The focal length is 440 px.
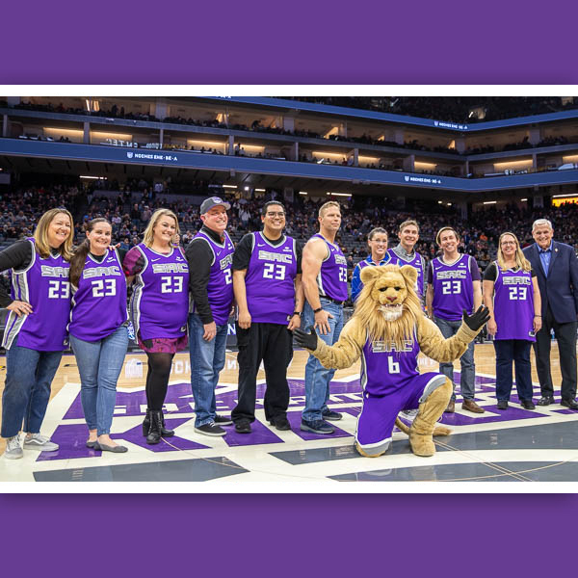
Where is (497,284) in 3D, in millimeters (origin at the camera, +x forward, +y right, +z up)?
(4484, 2112, 44)

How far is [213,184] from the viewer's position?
25.6 m

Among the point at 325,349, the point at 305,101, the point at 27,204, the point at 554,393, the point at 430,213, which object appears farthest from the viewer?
the point at 430,213

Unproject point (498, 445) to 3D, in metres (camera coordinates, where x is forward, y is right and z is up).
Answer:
(3.15, 1.49, -1.11)

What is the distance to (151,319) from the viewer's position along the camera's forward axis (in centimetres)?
323

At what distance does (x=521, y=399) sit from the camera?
4336mm

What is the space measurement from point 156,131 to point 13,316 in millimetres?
23402

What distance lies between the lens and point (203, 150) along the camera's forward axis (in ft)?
74.4

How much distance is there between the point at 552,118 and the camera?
2584cm

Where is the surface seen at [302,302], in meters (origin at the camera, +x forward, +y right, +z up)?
(3.70, 0.12, -0.11)

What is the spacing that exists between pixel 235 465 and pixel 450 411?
2363 millimetres

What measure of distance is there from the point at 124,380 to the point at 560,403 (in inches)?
201

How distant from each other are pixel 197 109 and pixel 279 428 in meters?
24.9

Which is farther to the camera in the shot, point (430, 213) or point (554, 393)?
point (430, 213)

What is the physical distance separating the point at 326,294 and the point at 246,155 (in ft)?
68.8

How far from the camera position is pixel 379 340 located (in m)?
3.08

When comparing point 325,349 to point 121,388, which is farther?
point 121,388

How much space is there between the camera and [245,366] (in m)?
3.58

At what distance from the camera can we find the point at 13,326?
2.98 metres

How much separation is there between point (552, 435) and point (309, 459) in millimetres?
1961

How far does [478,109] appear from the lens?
93.1 ft

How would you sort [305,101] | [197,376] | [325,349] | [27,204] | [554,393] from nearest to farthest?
[325,349] < [197,376] < [554,393] < [27,204] < [305,101]

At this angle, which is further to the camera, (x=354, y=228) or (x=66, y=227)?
(x=354, y=228)
